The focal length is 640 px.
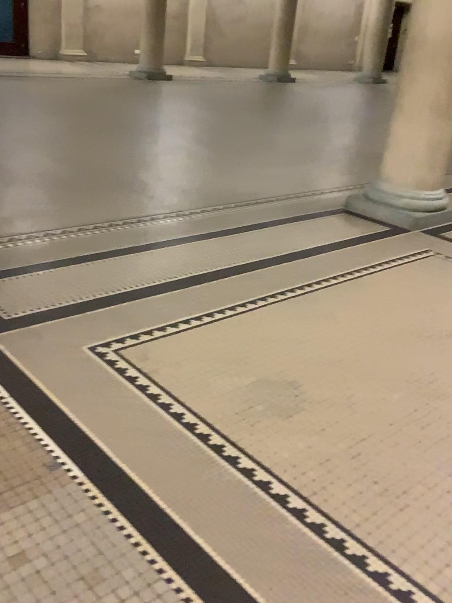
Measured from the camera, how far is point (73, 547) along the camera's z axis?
6.12 feet

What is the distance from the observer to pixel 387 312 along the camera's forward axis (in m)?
3.61

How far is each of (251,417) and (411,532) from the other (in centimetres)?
75

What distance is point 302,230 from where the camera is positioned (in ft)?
15.9

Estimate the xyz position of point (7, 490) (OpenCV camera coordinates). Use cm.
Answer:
(-69, 60, 204)

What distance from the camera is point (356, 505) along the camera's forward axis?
2145mm

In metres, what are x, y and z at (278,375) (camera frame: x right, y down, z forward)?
(0.23, 0.33, 2.88)

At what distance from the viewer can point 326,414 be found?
2630mm

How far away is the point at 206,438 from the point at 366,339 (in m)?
1.22

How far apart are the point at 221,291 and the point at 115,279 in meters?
0.61

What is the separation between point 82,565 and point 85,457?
1.56 ft

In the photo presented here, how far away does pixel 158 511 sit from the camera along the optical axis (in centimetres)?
203

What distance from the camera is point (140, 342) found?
302cm

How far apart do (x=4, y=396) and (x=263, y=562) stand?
121 centimetres

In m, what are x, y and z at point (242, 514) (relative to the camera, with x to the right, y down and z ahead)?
(0.05, 0.67, 2.06)

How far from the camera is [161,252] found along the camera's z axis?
4176 mm

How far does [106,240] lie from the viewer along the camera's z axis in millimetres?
4297

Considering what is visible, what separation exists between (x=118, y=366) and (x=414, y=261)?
248 cm
